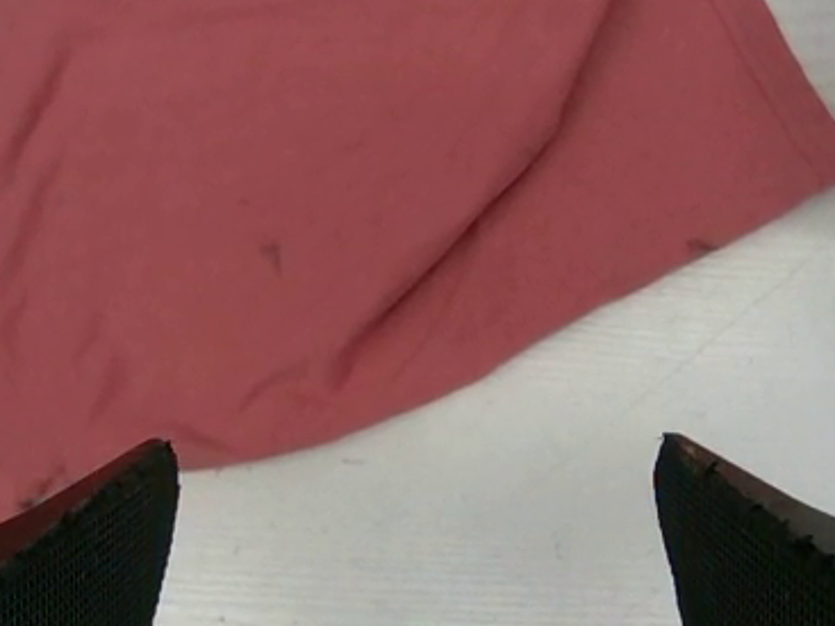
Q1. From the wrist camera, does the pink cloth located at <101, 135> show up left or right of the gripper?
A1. left

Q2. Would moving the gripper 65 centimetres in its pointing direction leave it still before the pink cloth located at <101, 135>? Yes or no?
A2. no

